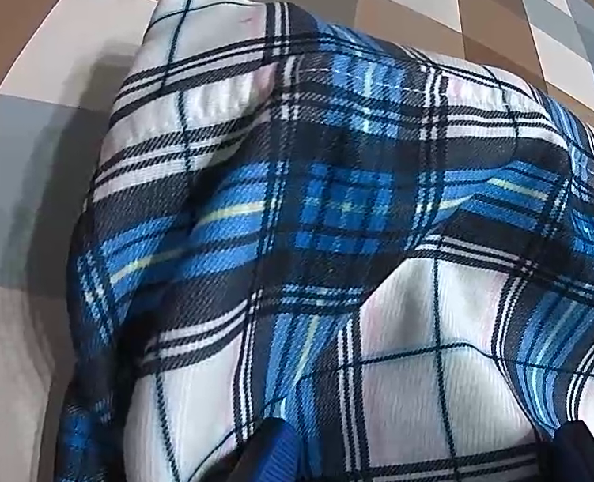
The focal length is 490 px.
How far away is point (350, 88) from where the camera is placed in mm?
108

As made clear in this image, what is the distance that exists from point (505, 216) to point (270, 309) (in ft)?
0.213

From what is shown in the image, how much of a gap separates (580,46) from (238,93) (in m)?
0.339

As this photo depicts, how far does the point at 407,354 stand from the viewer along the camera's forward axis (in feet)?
0.359

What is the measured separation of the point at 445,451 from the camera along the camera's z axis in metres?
0.102

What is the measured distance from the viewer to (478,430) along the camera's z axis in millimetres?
100

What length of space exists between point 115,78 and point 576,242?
6.52 inches

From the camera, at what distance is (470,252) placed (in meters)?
0.119

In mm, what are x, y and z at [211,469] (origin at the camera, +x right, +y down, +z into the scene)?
(-20, 47, 95)

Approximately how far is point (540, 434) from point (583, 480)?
0.021 m

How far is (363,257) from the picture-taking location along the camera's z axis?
113 mm

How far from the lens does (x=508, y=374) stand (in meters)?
0.110

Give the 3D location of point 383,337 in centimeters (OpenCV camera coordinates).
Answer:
(2.0, 2.3, 11.2)

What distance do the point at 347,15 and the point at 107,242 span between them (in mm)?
176

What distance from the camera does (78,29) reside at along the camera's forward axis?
17.1cm

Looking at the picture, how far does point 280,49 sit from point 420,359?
8.3cm

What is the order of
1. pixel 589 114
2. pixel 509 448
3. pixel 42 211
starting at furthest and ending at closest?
pixel 589 114
pixel 42 211
pixel 509 448

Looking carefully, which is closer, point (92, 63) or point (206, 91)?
point (206, 91)

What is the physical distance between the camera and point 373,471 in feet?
0.351

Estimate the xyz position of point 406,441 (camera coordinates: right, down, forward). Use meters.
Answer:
(0.024, 0.047, 0.105)

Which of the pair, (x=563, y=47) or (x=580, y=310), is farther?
(x=563, y=47)

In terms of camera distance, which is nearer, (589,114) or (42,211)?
(42,211)

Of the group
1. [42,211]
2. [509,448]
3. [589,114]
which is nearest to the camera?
[509,448]
